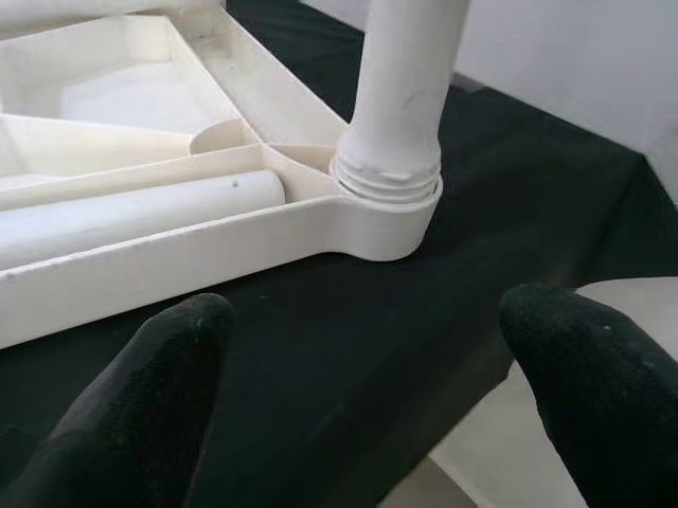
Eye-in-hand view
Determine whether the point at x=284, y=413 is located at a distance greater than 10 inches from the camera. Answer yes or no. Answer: No.
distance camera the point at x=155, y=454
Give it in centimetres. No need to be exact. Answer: 6 centimetres.
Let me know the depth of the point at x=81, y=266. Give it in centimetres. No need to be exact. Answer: 14 centimetres.
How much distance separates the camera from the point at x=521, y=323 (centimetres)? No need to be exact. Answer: 9 centimetres.
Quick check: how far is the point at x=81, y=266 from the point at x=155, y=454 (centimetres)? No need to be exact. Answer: 10 centimetres.
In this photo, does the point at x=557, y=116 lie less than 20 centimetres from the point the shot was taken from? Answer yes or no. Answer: No.
